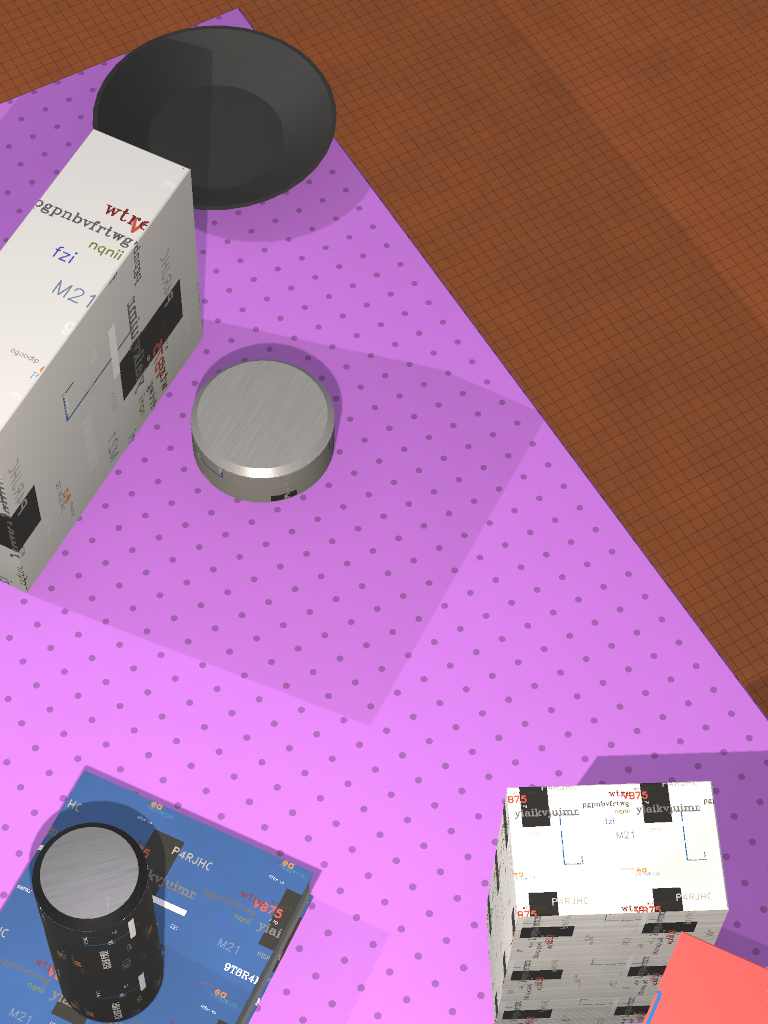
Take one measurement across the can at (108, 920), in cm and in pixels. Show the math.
Actual size ≈ 5.2 cm
Edge pixels: (44, 931), (154, 913)
Size in pixels = √((154 − 44)² + (931 − 913)²) = 111 px
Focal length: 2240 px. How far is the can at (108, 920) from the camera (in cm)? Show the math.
Distance = focal length × actual size ÷ size in pixels = 2240 × 5.2 ÷ 111 = 104.9 cm
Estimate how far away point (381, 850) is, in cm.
121.4
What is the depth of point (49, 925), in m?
1.029
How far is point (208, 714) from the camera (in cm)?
125.4
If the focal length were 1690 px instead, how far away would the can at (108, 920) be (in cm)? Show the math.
Distance = focal length × actual size ÷ size in pixels = 1690 × 5.2 ÷ 111 = 79.2 cm
